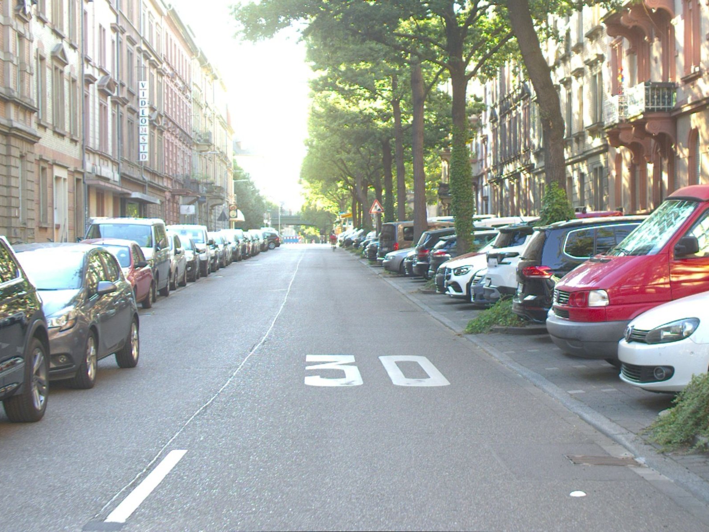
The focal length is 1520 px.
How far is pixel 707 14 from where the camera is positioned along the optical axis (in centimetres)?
4209

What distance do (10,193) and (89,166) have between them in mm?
13968

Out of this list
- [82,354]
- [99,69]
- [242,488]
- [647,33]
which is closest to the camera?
[242,488]

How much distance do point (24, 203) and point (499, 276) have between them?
23.6m

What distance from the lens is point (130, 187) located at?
6674 cm

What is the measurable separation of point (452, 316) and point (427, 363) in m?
9.96

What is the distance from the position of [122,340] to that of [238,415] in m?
3.50

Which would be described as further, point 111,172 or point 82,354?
point 111,172

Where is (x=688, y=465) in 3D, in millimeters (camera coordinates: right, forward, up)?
(2259, 10277, -1342)

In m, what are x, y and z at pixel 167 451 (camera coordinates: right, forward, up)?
(-1.36, 11.05, -1.34)

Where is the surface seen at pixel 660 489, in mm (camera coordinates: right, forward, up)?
(1908, 9465, -1380)

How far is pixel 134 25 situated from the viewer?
72730 millimetres

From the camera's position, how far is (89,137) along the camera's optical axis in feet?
191

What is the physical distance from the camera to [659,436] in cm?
1122

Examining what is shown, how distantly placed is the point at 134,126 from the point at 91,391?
59011 millimetres

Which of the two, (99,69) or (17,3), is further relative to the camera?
(99,69)

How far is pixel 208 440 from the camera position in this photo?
11562 millimetres

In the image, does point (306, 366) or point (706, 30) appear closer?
point (306, 366)

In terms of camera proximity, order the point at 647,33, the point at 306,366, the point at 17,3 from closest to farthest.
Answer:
the point at 306,366 → the point at 17,3 → the point at 647,33

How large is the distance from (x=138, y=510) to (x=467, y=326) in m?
16.8

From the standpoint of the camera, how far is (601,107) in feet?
192

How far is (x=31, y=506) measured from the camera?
8.81m

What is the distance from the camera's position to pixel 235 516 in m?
8.51
